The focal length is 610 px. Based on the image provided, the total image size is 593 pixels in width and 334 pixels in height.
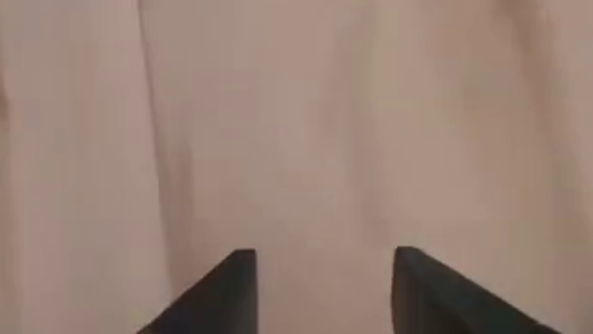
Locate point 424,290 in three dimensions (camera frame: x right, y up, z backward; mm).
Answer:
(18, -18, -88)

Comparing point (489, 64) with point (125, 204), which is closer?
point (125, 204)

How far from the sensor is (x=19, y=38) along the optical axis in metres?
0.186

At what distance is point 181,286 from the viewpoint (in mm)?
180

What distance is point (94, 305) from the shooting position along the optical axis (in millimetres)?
176

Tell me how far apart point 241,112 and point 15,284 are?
0.085m

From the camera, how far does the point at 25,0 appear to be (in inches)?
7.38

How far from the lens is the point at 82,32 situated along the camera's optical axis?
18.8 cm

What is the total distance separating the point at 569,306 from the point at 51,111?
0.566ft

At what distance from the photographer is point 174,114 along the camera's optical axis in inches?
7.37

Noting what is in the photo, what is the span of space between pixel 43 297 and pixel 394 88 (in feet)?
0.411

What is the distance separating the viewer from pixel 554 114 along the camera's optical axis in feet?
0.662

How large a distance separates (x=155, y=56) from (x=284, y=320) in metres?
0.091

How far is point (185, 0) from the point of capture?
19.3 centimetres

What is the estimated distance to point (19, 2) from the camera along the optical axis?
18.7 cm

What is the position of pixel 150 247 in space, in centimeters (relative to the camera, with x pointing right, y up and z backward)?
(-4.4, -2.4, -18.0)

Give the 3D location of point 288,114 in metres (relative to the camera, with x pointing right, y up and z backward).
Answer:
(-0.003, 0.016, -0.191)

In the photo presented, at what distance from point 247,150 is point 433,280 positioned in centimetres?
10.6

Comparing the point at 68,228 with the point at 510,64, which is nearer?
the point at 68,228

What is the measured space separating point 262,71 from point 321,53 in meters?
0.020
